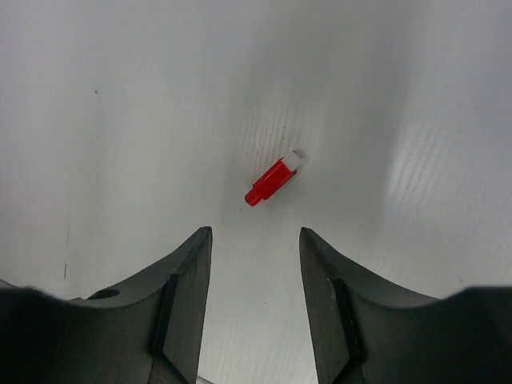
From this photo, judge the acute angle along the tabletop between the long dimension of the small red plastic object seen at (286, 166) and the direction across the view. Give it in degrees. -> 45 degrees
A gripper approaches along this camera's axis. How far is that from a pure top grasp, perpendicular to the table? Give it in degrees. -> 23 degrees
